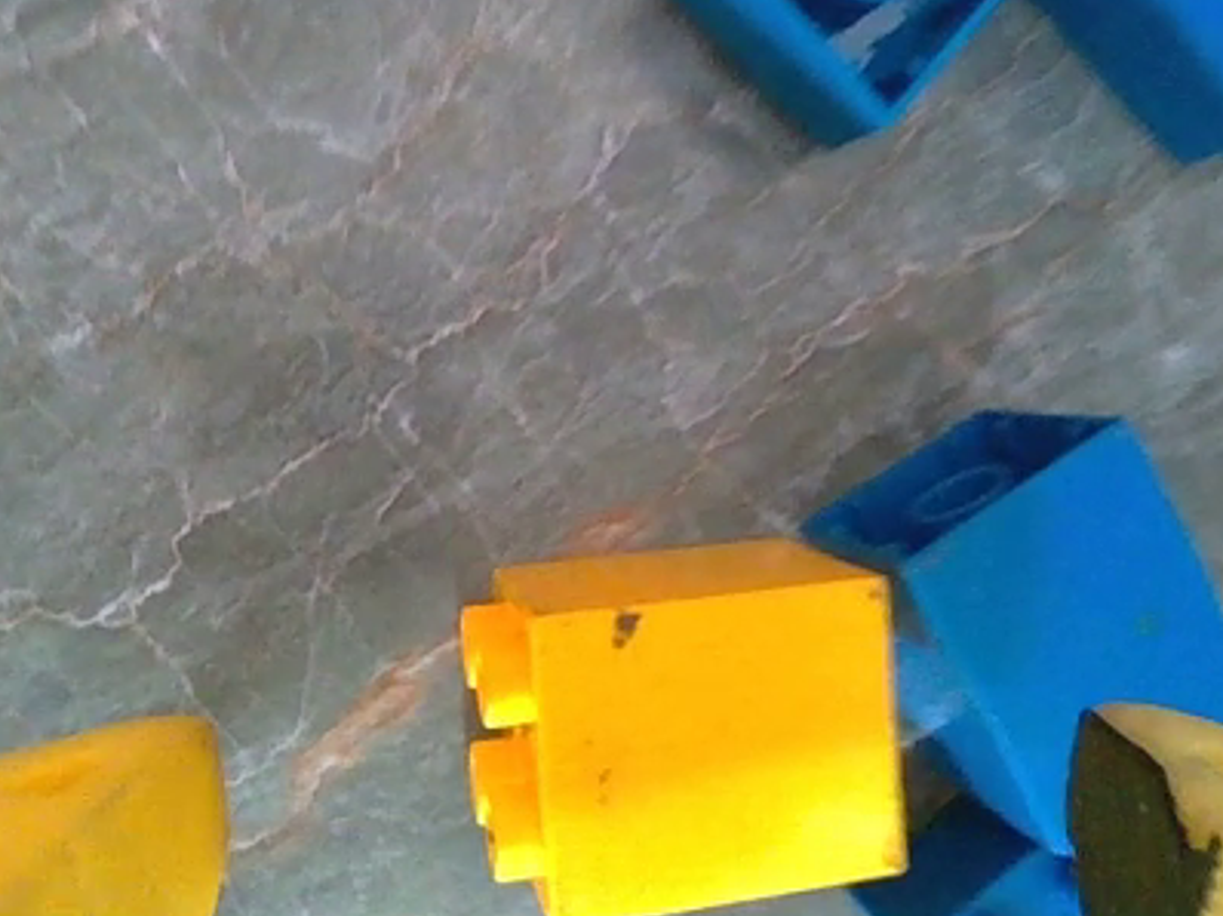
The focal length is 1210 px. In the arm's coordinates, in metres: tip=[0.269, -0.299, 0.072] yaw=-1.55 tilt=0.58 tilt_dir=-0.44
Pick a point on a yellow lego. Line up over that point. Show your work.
Yellow lego: at (689, 773)
Going straight down, the gripper lands at: (562, 691)
Gap right in the picture: about 0.013 m
Gap up in the picture: about -0.009 m
Picture right, in the arm's axes = (cos(yaw), sin(yaw)) = (cos(-1.55), sin(-1.55)) = (0.021, -1.000)
Picture up, in the arm's axes = (-sin(yaw), cos(yaw)) = (1.000, 0.021)
Move = gap right * picture right + gap up * picture up = 0.013 * (0.021, -1.000) + (-0.009) * (1.000, 0.021) = (-0.009, -0.013) m
Goal = tip + move = (0.269, -0.299) + (-0.009, -0.013) = (0.260, -0.312) m
Length of the move = sqrt((-0.009)^2 + (-0.013)^2) = 0.016 m
Lined up to begin with (within 0.02 m)? 0.016 < 0.02, so yes
